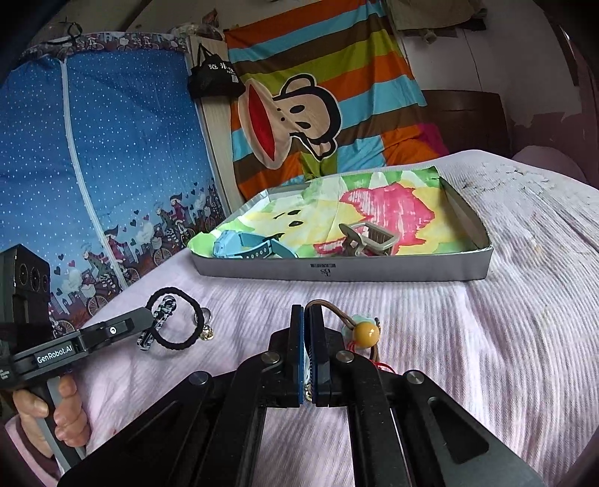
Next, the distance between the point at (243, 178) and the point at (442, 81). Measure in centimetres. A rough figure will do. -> 154 centimeters
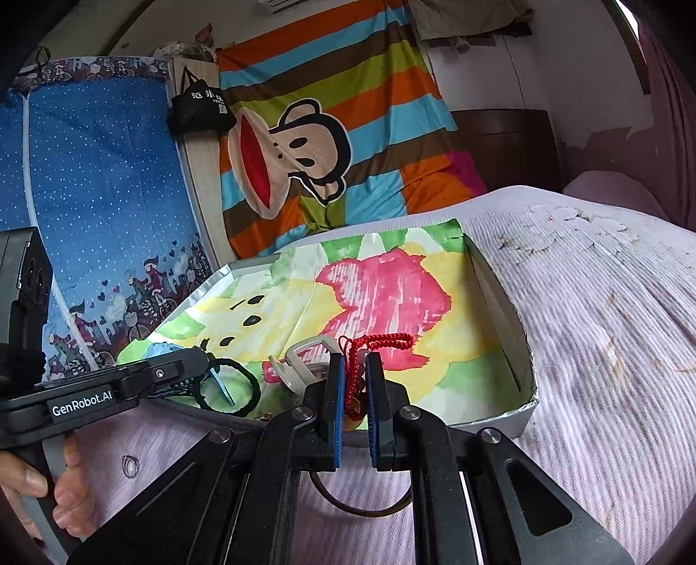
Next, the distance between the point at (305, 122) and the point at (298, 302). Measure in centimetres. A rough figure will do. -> 136 centimeters
